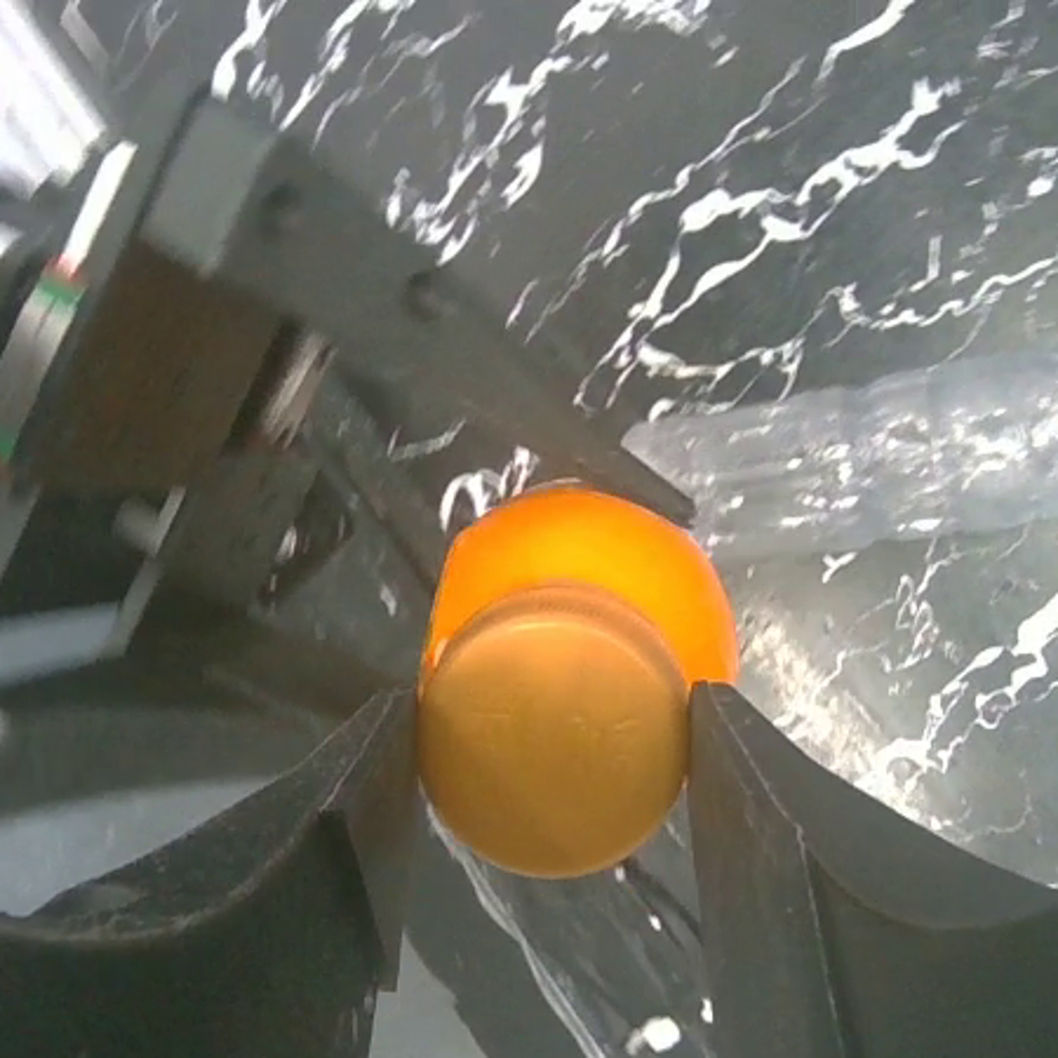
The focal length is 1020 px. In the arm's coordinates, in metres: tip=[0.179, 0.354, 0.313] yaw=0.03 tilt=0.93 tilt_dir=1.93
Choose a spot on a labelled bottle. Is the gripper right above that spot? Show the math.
Labelled bottle: at (979, 445)
Where the gripper would land: (555, 705)
Gap right in the picture ~ 0.054 m
Gap up in the picture ~ 0.059 m
Picture right, in the arm's axes = (cos(yaw), sin(yaw)) = (cos(0.03), sin(0.03)) = (1.000, 0.030)
Picture up, in the arm's axes = (-sin(yaw), cos(yaw)) = (-0.030, 1.000)
Move = gap right * picture right + gap up * picture up = 0.054 * (1.000, 0.030) + 0.059 * (-0.030, 1.000) = (0.052, 0.061) m
New position = tip + move = (0.179, 0.354) + (0.052, 0.061) = (0.231, 0.415) m
Distance to move = sqrt(0.052**2 + 0.061**2) = 0.080 m
Lined up (within 0.02 m)? 0.080 >= 0.02, so no
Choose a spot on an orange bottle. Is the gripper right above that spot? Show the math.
Orange bottle: at (584, 612)
Where the gripper would land: (555, 705)
Gap right in the picture ~ 0.006 m
Gap up in the picture ~ 0.014 m
Picture right, in the arm's axes = (cos(yaw), sin(yaw)) = (cos(0.03), sin(0.03)) = (1.000, 0.030)
Picture up, in the arm's axes = (-sin(yaw), cos(yaw)) = (-0.030, 1.000)
Move = gap right * picture right + gap up * picture up = 0.006 * (1.000, 0.030) + 0.014 * (-0.030, 1.000) = (0.006, 0.014) m
New position = tip + move = (0.179, 0.354) + (0.006, 0.014) = (0.185, 0.368) m
Distance to move = sqrt(0.006**2 + 0.014**2) = 0.015 m
Lined up (within 0.02 m)? 0.015 < 0.02, so yes
